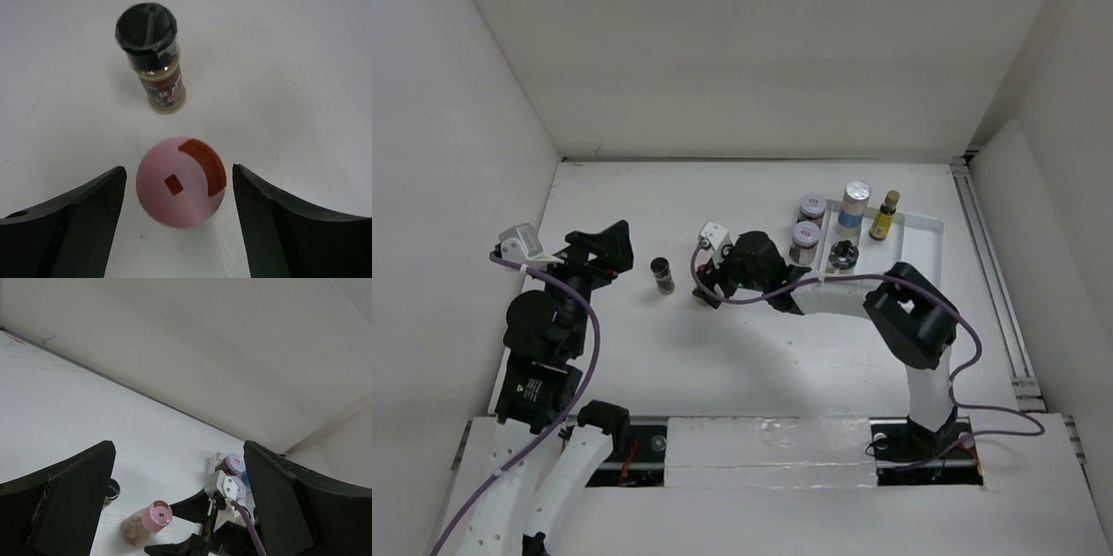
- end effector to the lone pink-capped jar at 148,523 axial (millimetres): 26
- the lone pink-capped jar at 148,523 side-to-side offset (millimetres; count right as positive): -61
